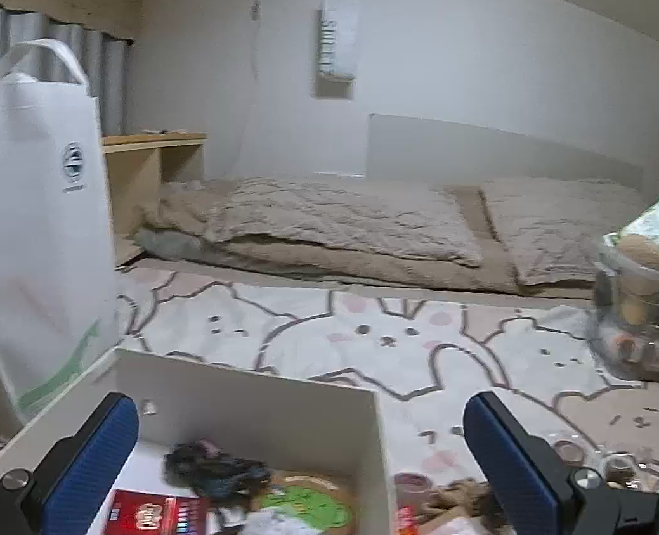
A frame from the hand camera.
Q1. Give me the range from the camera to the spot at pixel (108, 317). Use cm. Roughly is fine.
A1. 47 centimetres.

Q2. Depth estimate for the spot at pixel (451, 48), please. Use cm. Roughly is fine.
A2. 112 centimetres.

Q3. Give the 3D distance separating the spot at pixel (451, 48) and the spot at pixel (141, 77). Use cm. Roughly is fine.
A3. 110 centimetres.

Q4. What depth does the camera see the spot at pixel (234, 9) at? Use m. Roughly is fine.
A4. 1.11 metres.

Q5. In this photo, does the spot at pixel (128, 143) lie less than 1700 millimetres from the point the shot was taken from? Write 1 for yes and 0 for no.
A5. 1

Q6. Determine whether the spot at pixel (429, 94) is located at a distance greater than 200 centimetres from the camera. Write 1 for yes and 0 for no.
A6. 0

